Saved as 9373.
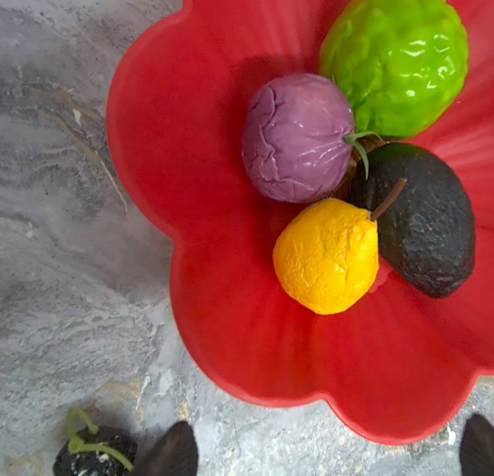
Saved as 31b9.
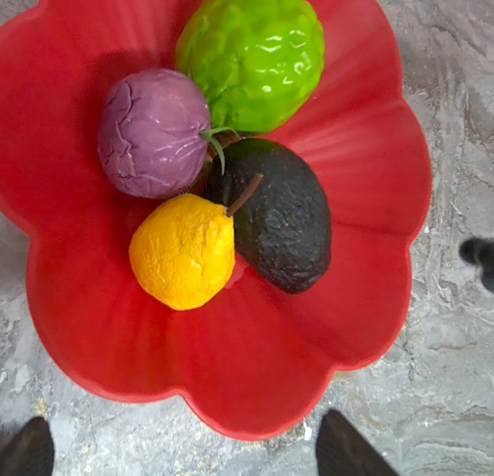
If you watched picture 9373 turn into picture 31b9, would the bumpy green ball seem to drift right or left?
left
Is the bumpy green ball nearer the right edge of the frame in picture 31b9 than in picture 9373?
no
